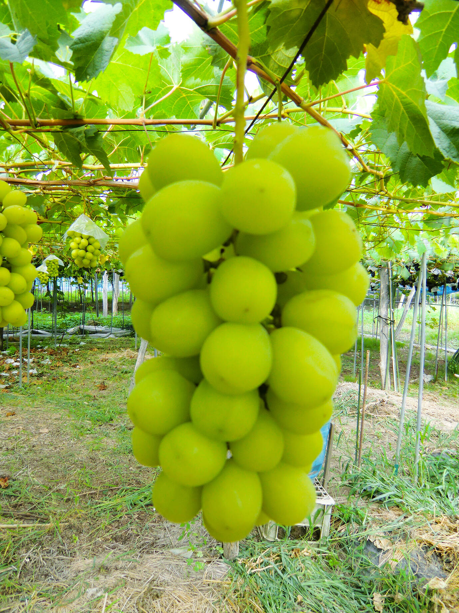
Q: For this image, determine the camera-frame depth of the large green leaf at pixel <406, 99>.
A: 0.521 meters
